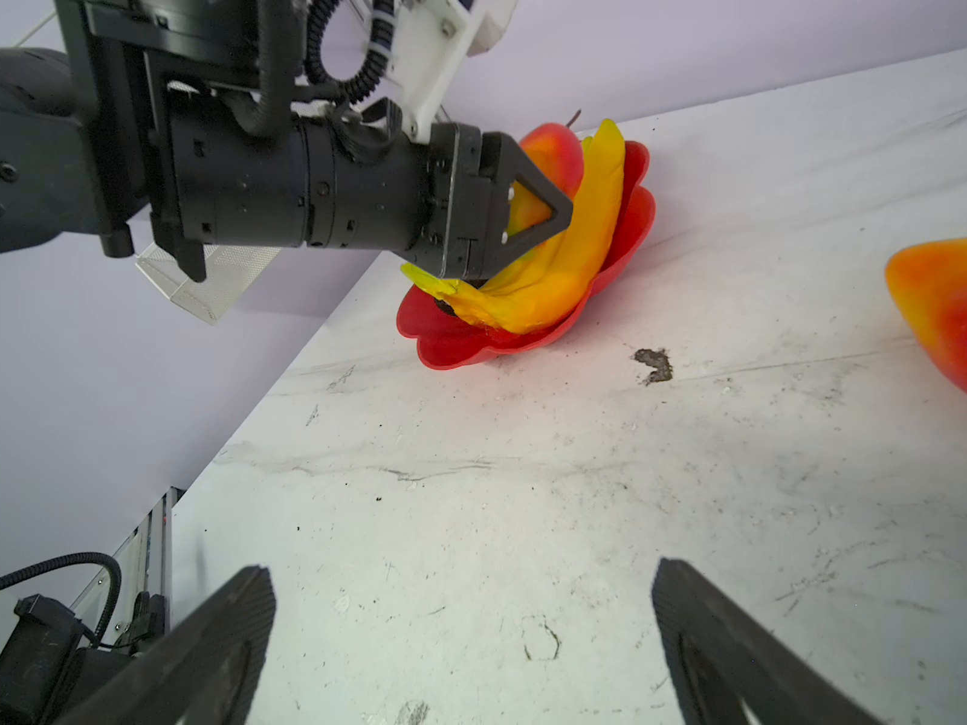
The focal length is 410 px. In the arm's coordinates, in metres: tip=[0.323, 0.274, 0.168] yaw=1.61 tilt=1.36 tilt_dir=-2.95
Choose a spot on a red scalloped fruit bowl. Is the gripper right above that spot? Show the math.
Red scalloped fruit bowl: pixel (455, 343)
Spot straight below the gripper: (646, 700)
Offset right in the picture: about -0.075 m
Offset up in the picture: about 0.236 m
Picture right, in the arm's axes = (cos(yaw), sin(yaw)) = (cos(1.61), sin(1.61)) = (-0.039, 0.999)
Picture up, in the arm's axes = (-sin(yaw), cos(yaw)) = (-0.999, -0.039)
Move = offset right * picture right + offset up * picture up = -0.075 * (-0.039, 0.999) + 0.236 * (-0.999, -0.039) = (-0.233, -0.084) m
Goal = tip + move = (0.323, 0.274) + (-0.233, -0.084) = (0.090, 0.190) m
Distance to move = sqrt((-0.233)^2 + (-0.084)^2) = 0.248 m
Lined up (within 0.02 m)? 0.248 >= 0.02, so no
